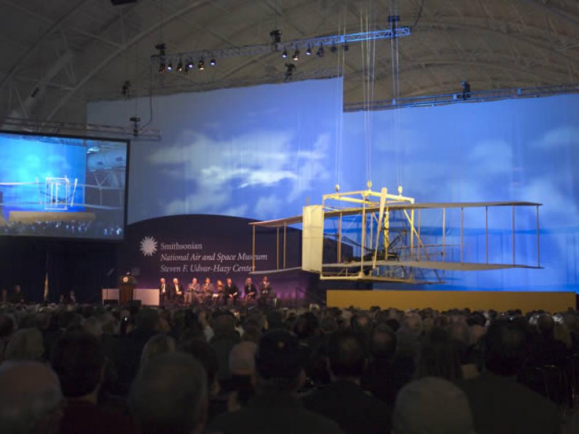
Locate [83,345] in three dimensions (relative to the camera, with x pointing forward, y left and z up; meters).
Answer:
(2.33, 0.73, -0.45)

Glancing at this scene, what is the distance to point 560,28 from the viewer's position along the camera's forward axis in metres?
22.3

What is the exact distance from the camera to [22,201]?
18.7 meters

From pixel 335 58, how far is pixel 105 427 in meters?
24.5

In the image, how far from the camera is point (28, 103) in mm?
22156

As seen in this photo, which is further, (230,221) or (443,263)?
(230,221)

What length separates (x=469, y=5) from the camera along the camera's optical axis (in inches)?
890

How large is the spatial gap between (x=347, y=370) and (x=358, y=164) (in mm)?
18891

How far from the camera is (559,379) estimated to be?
5203 millimetres

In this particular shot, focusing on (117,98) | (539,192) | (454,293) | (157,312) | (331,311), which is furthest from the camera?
(117,98)

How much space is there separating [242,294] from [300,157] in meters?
4.87

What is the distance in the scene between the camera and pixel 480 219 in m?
20.6

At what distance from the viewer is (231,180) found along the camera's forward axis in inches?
880

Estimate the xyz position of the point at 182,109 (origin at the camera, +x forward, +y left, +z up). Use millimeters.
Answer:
(23188, 3773, 3794)

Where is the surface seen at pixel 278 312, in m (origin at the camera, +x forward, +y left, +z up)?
(7.71, 0.13, -1.13)

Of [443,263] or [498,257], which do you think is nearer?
[443,263]

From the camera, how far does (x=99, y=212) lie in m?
19.9

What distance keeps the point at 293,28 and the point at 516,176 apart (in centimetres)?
948

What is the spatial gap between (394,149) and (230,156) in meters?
5.57

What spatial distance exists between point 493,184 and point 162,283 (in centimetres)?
1101

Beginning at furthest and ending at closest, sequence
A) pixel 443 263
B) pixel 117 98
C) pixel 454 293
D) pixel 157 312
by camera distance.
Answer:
pixel 117 98 > pixel 454 293 > pixel 443 263 > pixel 157 312

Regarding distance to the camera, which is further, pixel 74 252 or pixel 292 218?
pixel 74 252

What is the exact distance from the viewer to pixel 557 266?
19469 mm
